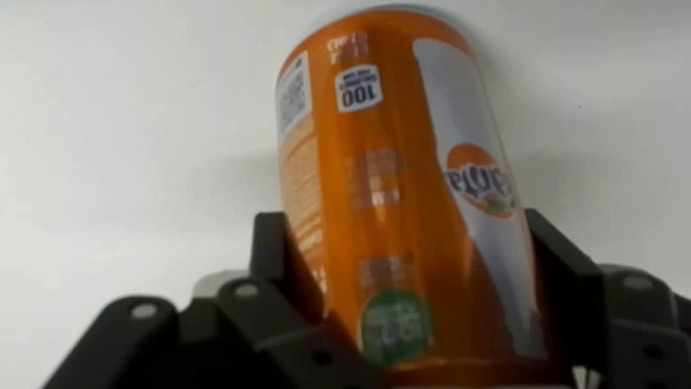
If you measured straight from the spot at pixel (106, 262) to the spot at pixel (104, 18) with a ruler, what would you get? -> 0.105 m
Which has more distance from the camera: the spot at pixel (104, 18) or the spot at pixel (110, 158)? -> the spot at pixel (110, 158)
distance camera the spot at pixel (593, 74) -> 0.198 m
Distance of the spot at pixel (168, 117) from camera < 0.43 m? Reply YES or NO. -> YES
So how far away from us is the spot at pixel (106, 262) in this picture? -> 0.236 m
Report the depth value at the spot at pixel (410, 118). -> 0.146 m
